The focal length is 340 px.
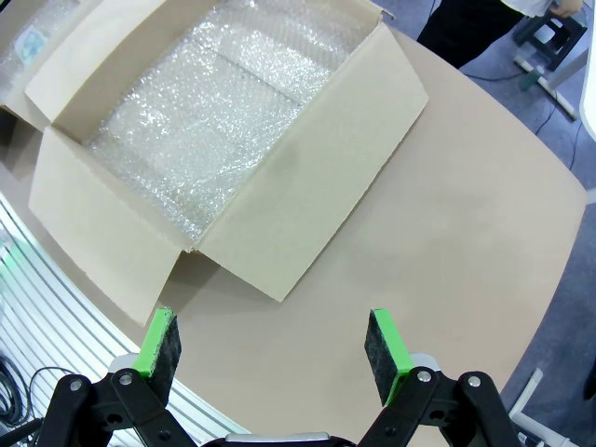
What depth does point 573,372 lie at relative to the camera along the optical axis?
3.846 feet

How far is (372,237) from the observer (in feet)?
1.332

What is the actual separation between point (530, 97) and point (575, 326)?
48.42 inches

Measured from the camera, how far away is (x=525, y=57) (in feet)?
4.888

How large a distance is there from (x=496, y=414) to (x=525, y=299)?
423 millimetres

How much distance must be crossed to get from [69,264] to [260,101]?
1.132 ft

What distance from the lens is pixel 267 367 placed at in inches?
15.08

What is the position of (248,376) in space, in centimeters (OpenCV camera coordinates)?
(-6.1, 17.8, 38.2)

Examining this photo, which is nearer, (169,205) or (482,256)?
(169,205)

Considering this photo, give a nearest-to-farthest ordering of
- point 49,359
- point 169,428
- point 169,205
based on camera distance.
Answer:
point 169,428 < point 169,205 < point 49,359

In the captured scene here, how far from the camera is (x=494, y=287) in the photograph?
400 mm

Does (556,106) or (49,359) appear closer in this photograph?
(49,359)

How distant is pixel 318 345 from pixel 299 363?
0.033 metres

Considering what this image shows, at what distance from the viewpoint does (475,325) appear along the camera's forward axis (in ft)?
1.286

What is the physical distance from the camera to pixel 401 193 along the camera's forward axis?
1.361ft

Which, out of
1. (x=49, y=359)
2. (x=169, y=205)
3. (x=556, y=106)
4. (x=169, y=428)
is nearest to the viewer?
(x=169, y=428)

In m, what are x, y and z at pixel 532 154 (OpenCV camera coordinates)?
(0.365, -0.119, 0.431)

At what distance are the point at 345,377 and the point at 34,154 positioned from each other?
0.579 meters

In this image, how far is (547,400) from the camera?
1.151 metres

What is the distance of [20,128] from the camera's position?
0.432 meters

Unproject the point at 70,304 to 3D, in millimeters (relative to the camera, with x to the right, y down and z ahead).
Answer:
(-324, 105, 396)

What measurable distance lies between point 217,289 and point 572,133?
2.064m

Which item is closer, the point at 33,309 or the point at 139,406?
the point at 139,406
